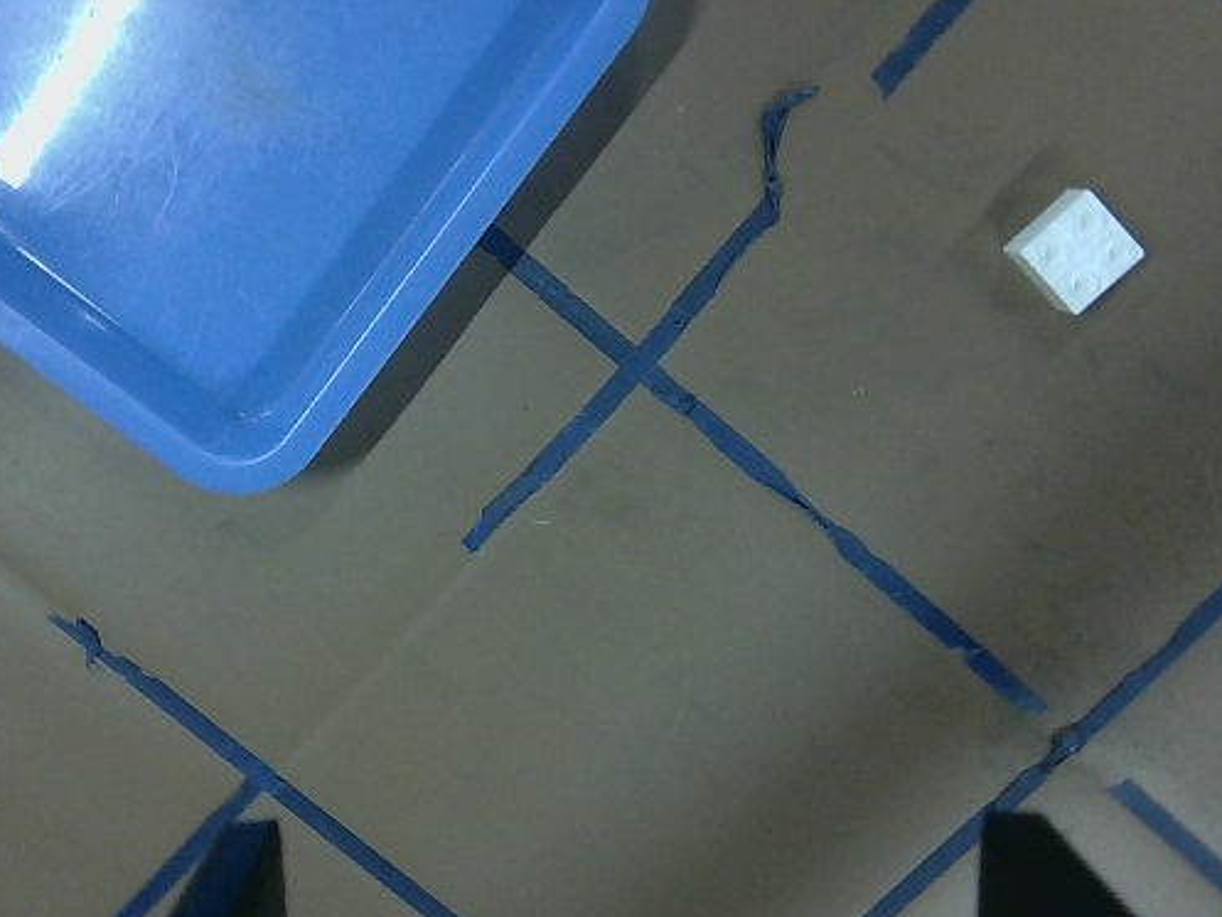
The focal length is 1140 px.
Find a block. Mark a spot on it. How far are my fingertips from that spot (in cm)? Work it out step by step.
Where the fingertips would meet: at (625, 842), depth ≈ 16.0 cm
Block: at (1073, 247), depth ≈ 40.7 cm
Forward = object depth - fingertip depth = 40.7 - 16.0 = 24.7 cm
Right of the fingertips ≈ 17.8 cm
Down from the fingertips ≈ -12.3 cm
Straight-line distance = √(forward² + right² + down²) = √(24.7² + 17.8² + (-12.3)²) = 32.8 cm
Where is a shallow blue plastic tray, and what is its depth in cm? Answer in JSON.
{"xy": [183, 109], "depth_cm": 43.5}
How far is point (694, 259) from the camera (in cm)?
43.5
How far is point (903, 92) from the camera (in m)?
0.417
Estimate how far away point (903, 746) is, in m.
0.472
